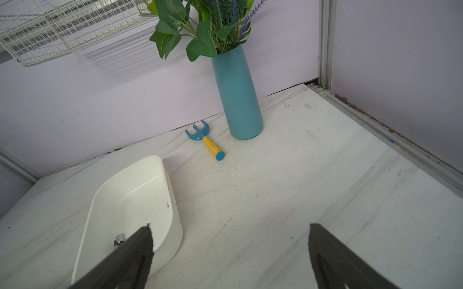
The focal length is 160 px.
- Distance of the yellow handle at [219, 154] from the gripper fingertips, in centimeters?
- 32.1 centimetres.
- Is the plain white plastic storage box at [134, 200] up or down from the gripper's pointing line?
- Down.
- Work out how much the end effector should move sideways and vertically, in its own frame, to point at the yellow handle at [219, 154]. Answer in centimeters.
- 2.7 centimetres left and 12.7 centimetres down.
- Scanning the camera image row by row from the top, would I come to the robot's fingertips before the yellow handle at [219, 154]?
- No.
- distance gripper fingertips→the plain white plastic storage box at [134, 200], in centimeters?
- 40.4 centimetres.
